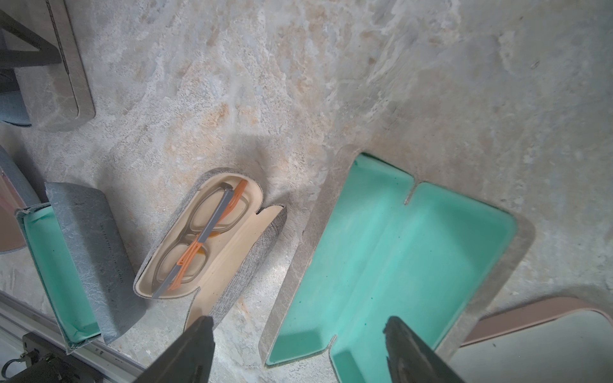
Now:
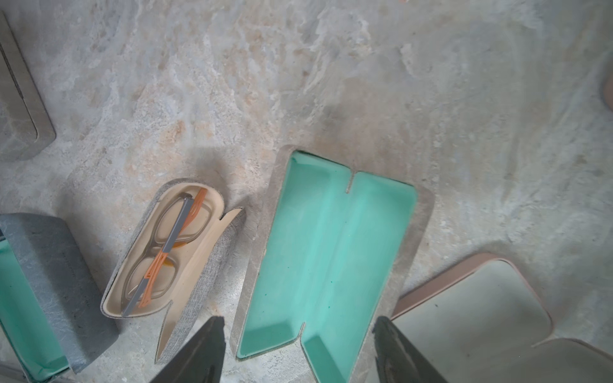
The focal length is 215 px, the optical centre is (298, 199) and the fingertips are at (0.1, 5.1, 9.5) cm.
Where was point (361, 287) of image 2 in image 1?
[412, 314]
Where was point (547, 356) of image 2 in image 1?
out of view
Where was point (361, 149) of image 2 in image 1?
[428, 155]
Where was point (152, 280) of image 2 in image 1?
[184, 267]
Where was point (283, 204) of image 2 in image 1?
[335, 211]
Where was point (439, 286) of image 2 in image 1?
[506, 327]
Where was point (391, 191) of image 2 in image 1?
[472, 214]
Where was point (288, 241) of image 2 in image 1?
[331, 250]
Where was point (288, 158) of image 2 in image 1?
[352, 161]
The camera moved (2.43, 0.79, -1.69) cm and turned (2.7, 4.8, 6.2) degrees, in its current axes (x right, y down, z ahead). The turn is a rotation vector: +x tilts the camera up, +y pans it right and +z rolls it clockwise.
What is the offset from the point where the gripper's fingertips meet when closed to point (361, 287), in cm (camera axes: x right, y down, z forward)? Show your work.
Match in image 1: (412, 314)
Lens distortion: small
Corrected for the turn = (412, 314) rotated by (-2.7, -4.8, -6.2) degrees = (404, 310)
Shift in x = 404 - 361 = 43 px
Pixels from centre = 404 - 298 = 106 px
Depth = (focal length * move right - pixels from centre * move ahead) / shift = (215 * 2.43 - 106 * (-1.69)) / 43 = (522.45 - (-179.14)) / 43 = 701.59 / 43 = 16.3 cm
Right of the camera ≈ 4.8 cm
Down from the camera ≈ 6.3 cm
From the fingertips = (right, down, depth) - fingertips = (4.8, 6.3, 16.3) - (0.1, 5.1, 9.5) = (4.7, 1.2, 6.8) cm
Between the fingers? no
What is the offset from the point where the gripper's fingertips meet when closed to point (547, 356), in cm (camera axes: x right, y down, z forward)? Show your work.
Match in image 1: out of view, so can't triangulate
Depth ≈ 15.5 cm
Right of the camera ≈ 18.1 cm
Down from the camera ≈ 10.6 cm
From the fingertips = (right, down, depth) - fingertips = (18.1, 10.6, 15.5) - (0.1, 5.1, 9.5) = (18.0, 5.5, 6.0) cm
Between the fingers? no
